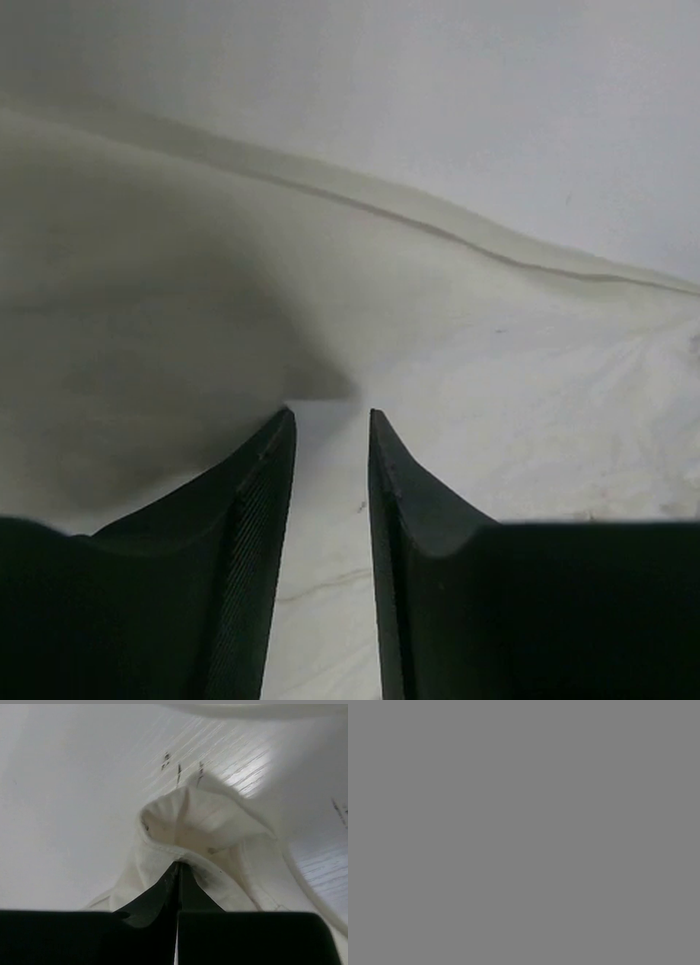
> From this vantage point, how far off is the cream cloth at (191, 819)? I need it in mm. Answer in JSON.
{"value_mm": 155}
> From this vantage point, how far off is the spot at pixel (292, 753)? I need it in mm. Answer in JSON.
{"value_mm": 117}
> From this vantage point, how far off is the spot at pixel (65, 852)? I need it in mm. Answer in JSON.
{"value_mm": 236}
